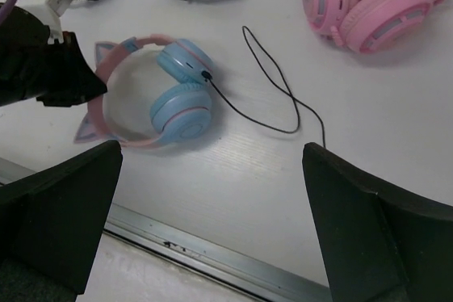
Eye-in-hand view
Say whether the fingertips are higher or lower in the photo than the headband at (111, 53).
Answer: lower
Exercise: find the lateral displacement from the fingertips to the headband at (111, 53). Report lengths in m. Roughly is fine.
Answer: 0.17 to the left
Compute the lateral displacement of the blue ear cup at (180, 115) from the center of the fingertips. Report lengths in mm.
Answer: 50 to the left
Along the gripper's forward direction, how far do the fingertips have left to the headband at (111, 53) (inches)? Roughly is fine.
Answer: 12
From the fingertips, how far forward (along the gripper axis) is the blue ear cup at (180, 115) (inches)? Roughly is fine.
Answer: 7
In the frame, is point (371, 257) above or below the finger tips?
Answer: below
